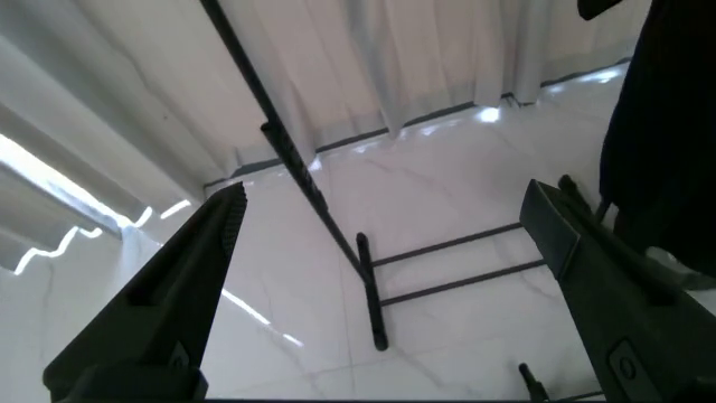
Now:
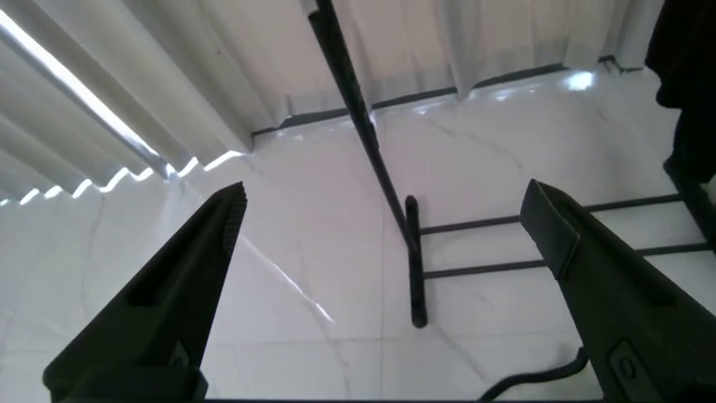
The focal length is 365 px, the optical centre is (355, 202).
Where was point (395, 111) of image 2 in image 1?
[337, 153]
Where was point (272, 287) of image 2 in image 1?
[244, 333]
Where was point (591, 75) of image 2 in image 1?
[497, 110]
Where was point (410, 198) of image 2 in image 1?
[360, 235]
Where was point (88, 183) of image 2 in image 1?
[34, 252]
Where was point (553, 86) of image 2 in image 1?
[469, 121]
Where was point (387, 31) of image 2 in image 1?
[321, 87]
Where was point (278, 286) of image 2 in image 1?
[249, 332]
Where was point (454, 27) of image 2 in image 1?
[379, 80]
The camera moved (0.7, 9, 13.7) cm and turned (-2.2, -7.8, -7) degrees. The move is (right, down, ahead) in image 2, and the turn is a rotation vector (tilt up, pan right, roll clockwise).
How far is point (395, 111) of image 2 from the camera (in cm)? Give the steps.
Same point in image 1: (337, 153)
Lens distortion: small
With the camera's turn undone = (337, 153) rotated by (2.2, 7.8, 7) degrees = (394, 140)
Parallax in y = 140 - 111 = 29 px
Pixels from centre = 140 - 202 = -62 px
Depth = (focal length * move down - pixels from centre * move ahead) / parallax = (365 * 9 - (-62) * 13.7) / 29 = (3285 - (-849.4)) / 29 = 4134.4 / 29 = 142.6 cm
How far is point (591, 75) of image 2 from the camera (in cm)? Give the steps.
Same point in image 1: (497, 110)
Lens distortion: small
With the camera's turn undone = (497, 110) rotated by (2.2, 7.8, 7) degrees = (572, 111)
Parallax in y = 111 - 75 = 36 px
Pixels from centre = 111 - 202 = -91 px
Depth = (focal length * move down - pixels from centre * move ahead) / parallax = (365 * 9 - (-91) * 13.7) / 36 = (3285 - (-1246.7)) / 36 = 4531.7 / 36 = 125.9 cm
